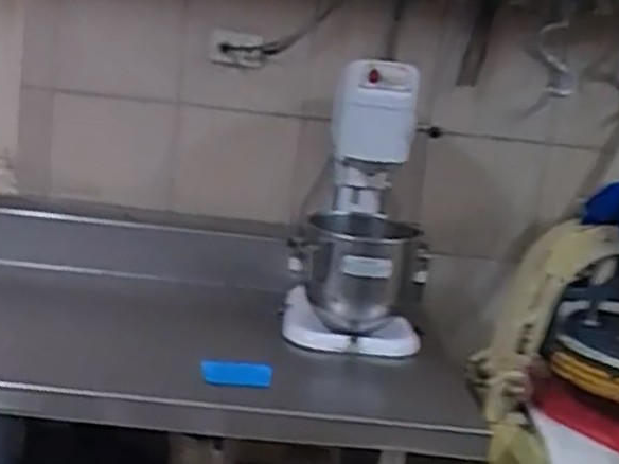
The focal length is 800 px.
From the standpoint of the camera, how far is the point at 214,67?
181.1 centimetres

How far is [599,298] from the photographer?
1.490 m

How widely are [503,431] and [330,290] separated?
41.8cm

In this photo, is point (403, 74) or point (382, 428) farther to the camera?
point (403, 74)

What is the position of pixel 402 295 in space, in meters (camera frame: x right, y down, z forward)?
(0.194, 0.132, 1.683)

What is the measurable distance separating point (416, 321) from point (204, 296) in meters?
0.469

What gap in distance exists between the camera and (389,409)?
1.339 metres

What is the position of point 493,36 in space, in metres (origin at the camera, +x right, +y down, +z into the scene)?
(0.356, -0.379, 1.563)

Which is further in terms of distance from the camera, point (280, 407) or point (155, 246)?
point (155, 246)

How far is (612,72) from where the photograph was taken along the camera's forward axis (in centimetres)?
170.0

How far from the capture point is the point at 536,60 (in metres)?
1.657

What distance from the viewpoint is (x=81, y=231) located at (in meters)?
1.834

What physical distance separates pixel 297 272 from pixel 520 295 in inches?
17.99

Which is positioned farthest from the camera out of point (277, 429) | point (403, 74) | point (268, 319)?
point (268, 319)

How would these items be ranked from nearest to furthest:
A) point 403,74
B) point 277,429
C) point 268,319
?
1. point 277,429
2. point 403,74
3. point 268,319

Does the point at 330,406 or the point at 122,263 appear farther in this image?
the point at 122,263

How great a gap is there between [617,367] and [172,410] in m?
0.786

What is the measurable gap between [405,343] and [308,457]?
1.008 feet

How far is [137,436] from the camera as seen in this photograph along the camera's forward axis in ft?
4.453

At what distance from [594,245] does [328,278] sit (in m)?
0.494

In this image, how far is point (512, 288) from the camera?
1570 mm

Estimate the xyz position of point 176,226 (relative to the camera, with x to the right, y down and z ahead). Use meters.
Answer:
(-0.313, -0.014, 1.871)

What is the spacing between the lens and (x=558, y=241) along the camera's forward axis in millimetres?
1429
